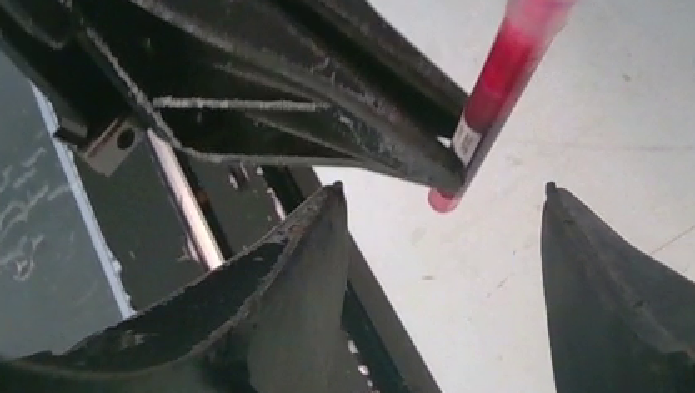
The surface at (x=570, y=40): how much farther than the surface at (x=585, y=262)?
248 millimetres
How far back from the lens is the surface at (x=387, y=302)?
388 millimetres
Depth estimate for the surface at (x=452, y=372), please.
366 millimetres
